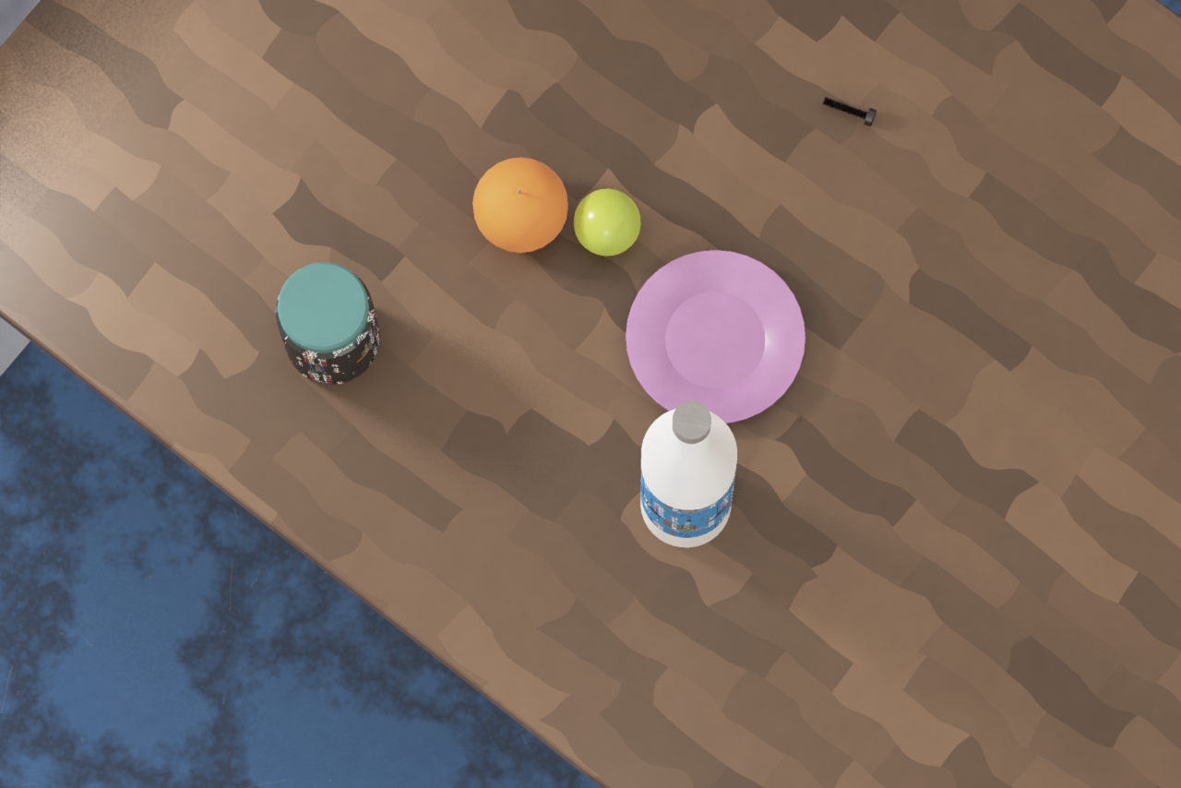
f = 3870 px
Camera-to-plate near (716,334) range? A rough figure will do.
Its depth is about 328 cm.

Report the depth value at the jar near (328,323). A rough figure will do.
It's 317 cm away.

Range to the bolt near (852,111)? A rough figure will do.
It's roughly 332 cm from the lens.

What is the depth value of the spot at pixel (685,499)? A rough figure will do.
Roughly 306 cm.

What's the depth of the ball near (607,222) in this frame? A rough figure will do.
That's 325 cm.

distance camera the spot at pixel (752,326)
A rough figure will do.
Maybe 328 cm.

